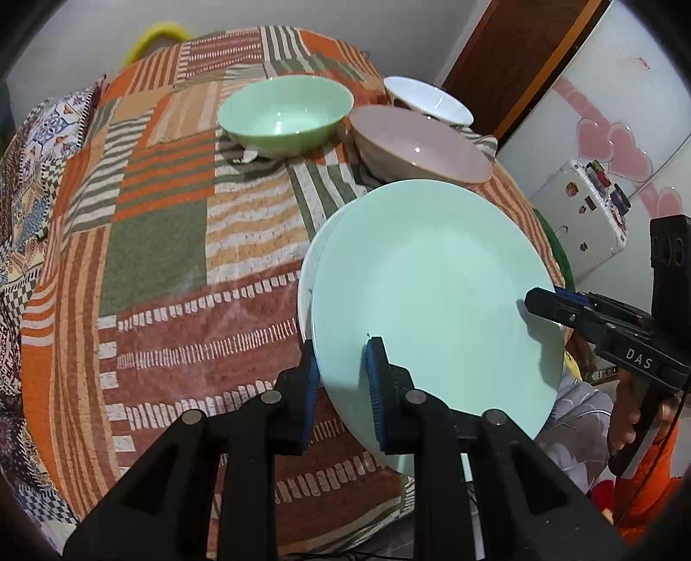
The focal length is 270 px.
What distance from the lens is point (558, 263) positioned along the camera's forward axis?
0.319 meters

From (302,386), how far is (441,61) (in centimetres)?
258.2

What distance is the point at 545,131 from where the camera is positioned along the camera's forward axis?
87.5cm

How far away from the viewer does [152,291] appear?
0.554 feet

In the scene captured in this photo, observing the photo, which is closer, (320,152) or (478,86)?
(320,152)

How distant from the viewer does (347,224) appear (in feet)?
0.432

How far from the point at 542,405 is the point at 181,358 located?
24.9cm

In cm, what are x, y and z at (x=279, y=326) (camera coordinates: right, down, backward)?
(-4.7, 3.3, -17.8)

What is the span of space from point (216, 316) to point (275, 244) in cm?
7.1

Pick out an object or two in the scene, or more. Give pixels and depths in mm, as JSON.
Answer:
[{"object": "green bowl", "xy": [285, 115], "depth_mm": 277}, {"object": "patchwork cloth", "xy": [164, 242], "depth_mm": 189}]

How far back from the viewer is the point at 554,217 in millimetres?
721

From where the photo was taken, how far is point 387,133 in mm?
269

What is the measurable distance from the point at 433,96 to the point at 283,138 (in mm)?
308

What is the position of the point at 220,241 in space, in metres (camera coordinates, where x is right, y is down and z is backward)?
(-0.102, -0.031, -0.197)

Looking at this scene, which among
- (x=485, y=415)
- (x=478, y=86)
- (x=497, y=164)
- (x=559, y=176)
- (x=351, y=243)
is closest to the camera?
(x=485, y=415)

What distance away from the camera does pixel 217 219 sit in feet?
0.682

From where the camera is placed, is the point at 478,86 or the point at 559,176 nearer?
the point at 559,176

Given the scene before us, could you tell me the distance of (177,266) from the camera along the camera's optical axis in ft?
0.598
